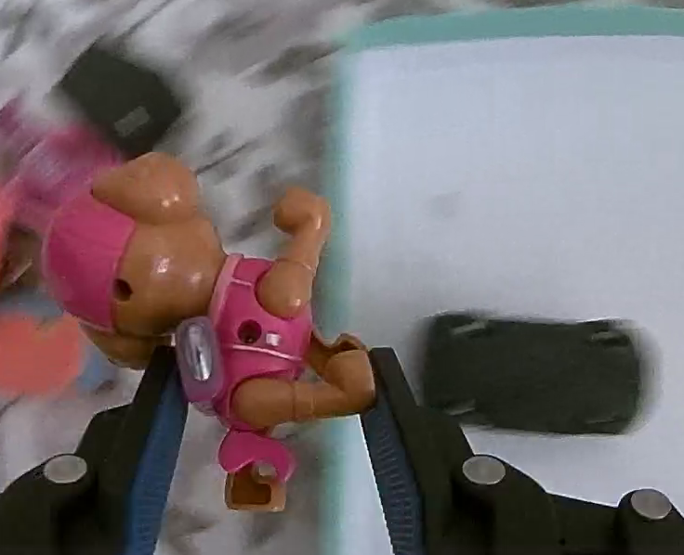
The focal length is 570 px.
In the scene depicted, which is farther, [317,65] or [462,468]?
[317,65]

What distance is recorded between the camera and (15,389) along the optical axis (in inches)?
7.85

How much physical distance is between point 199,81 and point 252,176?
2.29 inches

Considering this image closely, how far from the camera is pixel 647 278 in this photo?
0.186 metres

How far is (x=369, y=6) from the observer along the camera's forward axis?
0.238 meters

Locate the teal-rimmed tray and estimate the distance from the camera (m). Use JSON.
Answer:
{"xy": [611, 28], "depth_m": 0.193}

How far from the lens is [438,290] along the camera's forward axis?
0.199 m

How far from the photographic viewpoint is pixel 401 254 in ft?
0.672

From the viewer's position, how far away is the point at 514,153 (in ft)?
0.676

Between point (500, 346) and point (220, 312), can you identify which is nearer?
point (220, 312)

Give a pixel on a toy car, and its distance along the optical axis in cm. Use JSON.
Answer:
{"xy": [536, 376], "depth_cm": 16.0}

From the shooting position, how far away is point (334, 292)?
8.07 inches

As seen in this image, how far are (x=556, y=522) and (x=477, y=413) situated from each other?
0.092 meters

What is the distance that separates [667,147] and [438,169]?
0.095 metres

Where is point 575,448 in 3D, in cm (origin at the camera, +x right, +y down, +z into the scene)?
(8.0, 5.9, 17.7)

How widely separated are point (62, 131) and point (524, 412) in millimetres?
220

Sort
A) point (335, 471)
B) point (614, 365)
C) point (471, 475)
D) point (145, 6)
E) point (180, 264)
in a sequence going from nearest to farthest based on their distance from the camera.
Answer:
point (471, 475) < point (180, 264) < point (614, 365) < point (335, 471) < point (145, 6)

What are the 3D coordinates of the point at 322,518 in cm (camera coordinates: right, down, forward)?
(-0.5, 8.4, 18.7)

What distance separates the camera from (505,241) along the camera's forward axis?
199mm
